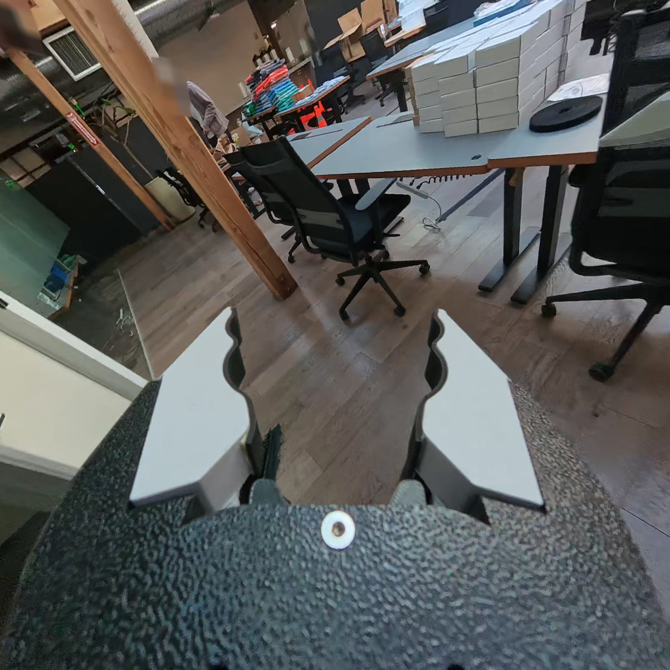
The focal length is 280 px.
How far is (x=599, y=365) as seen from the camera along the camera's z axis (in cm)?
108.4

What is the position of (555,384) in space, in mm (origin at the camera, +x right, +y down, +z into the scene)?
(905, 202, 1153)

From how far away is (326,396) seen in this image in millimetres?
1582

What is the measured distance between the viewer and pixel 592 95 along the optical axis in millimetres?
956

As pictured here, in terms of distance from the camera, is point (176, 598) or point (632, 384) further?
point (632, 384)

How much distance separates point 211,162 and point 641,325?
88.00 inches

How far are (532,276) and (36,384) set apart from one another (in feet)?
8.128

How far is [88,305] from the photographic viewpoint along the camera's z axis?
9.735 ft

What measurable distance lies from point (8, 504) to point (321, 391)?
1203mm

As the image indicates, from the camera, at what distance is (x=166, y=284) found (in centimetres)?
386.3

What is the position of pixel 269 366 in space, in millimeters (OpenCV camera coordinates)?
(-452, 219, 1932)

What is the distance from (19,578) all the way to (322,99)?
5.892m

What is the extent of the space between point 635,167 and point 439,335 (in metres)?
1.043

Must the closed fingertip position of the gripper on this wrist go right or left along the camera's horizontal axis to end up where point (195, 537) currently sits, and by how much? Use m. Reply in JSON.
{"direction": "left", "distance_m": 0.024}

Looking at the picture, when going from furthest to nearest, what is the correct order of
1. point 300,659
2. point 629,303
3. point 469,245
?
1. point 469,245
2. point 629,303
3. point 300,659

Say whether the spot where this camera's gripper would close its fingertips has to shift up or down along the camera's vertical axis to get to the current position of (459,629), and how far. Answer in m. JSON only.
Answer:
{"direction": "down", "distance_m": 0.057}

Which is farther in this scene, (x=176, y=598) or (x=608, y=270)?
(x=608, y=270)

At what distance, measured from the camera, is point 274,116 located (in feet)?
16.000

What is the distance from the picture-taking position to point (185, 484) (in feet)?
0.197

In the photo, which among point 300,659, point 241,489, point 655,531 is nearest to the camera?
point 300,659

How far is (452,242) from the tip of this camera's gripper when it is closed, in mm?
2120

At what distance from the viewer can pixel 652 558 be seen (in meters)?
0.780

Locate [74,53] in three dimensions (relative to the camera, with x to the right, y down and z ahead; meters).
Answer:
(-4.009, -4.332, 4.332)

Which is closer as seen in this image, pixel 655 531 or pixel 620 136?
pixel 620 136

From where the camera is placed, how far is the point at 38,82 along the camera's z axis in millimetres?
4058

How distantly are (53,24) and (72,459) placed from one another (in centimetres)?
634.7

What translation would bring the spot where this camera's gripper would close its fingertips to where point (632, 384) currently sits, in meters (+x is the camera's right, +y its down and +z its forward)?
(1.108, 0.201, 0.896)
